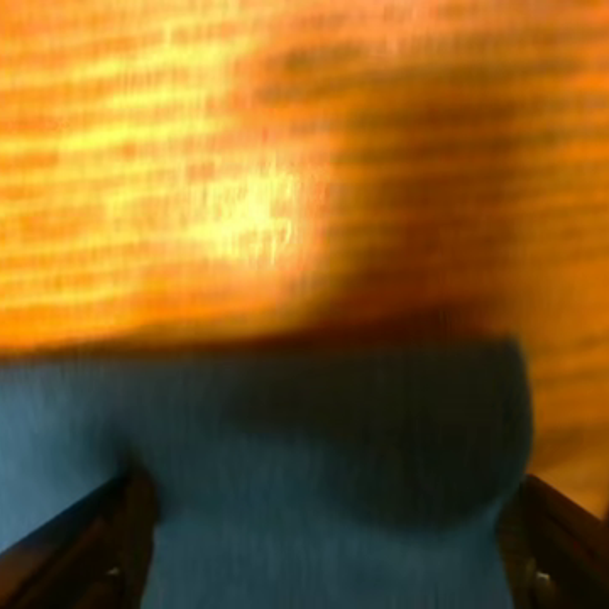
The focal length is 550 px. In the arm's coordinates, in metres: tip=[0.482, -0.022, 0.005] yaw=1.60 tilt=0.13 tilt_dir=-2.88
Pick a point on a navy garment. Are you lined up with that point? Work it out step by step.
Navy garment: at (335, 459)
Spot straight below the gripper: (325, 487)
Offset right in the picture ≈ 0.002 m
Offset up in the picture ≈ 0.006 m
Picture right, in the arm's axes = (cos(yaw), sin(yaw)) = (cos(1.60), sin(1.60)) = (-0.029, 1.000)
Picture up, in the arm's axes = (-sin(yaw), cos(yaw)) = (-1.000, -0.029)
Move = offset right × picture right + offset up × picture up = 0.002 × (-0.029, 1.000) + 0.006 × (-1.000, -0.029) = (-0.006, 0.002) m
Target = tip + move = (0.482, -0.022) + (-0.006, 0.002) = (0.476, -0.020) m
Length of the move = √((-0.006)² + 0.002²) = 0.006 m
Lined up (within 0.02 m)? 0.006 < 0.02, so yes
